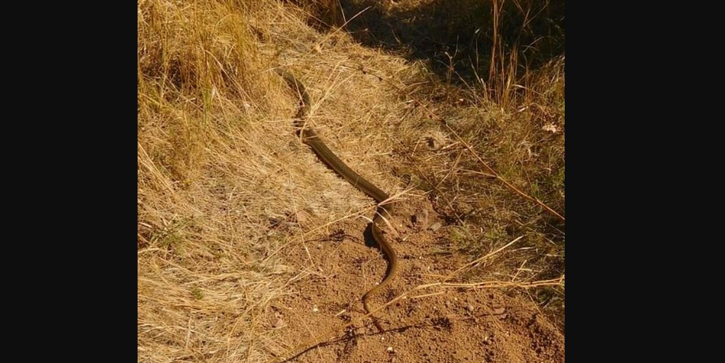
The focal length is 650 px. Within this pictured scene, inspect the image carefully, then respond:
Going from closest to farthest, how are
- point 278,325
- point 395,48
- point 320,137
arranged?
point 278,325, point 320,137, point 395,48

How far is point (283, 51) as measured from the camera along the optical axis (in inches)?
219

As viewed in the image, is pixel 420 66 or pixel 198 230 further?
pixel 420 66

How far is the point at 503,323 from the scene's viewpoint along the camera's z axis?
3322 mm

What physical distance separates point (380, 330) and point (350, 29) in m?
3.53

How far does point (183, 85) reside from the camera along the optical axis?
14.7 feet

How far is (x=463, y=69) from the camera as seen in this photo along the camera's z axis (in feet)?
18.2

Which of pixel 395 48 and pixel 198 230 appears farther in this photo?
pixel 395 48

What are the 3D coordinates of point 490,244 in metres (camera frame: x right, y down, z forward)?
(0.76, 0.37, 3.87)

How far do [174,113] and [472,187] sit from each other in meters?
2.01

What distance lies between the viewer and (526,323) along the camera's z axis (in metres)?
3.33

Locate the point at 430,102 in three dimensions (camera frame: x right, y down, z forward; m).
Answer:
(0.54, -0.62, 5.17)

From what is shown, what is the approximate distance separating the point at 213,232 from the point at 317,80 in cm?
201

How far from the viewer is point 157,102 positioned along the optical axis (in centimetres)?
423

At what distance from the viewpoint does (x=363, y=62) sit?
5.63m

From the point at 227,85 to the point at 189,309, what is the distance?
6.36 ft

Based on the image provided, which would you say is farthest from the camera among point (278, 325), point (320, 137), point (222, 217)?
point (320, 137)

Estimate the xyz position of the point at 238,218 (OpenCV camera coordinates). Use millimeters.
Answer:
(-739, 221, 3898)

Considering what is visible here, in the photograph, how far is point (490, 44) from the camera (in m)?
5.65

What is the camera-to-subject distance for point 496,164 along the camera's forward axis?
14.6 feet

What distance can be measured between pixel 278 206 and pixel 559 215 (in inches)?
66.3

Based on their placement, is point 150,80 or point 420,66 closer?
point 150,80

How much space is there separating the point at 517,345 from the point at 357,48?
11.1 feet
